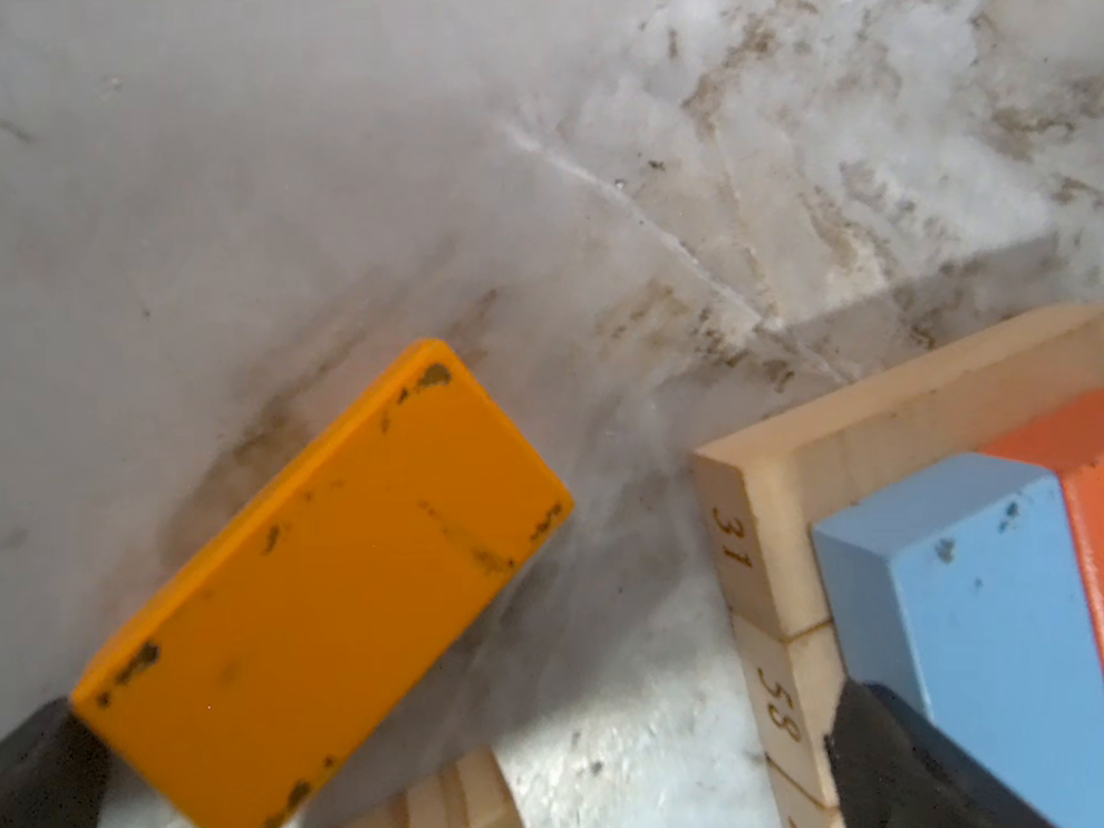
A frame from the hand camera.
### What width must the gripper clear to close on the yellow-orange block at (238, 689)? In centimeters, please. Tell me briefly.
3.0 cm, roughly.

